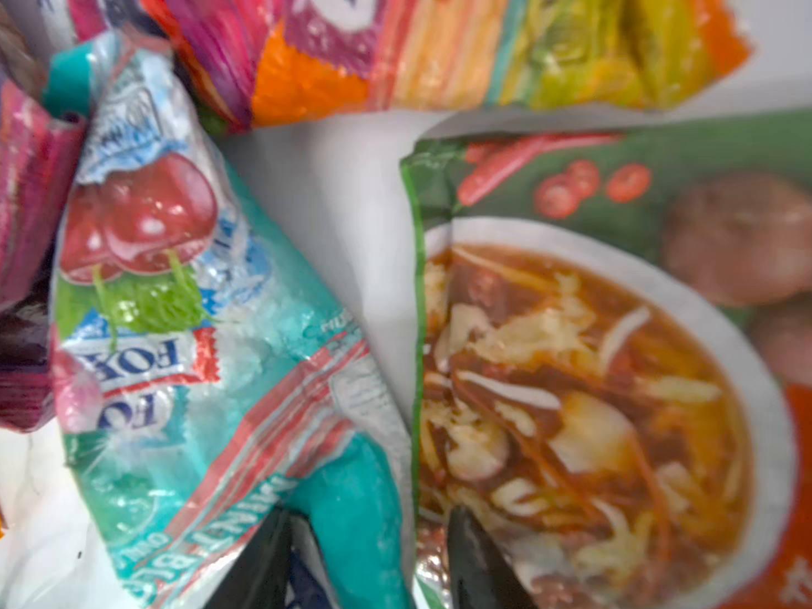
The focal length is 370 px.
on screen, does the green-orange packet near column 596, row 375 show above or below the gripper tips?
In the 2D image, the green-orange packet near column 596, row 375 is above the gripper tips.
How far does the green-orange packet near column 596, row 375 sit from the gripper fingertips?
That's about 6.5cm.
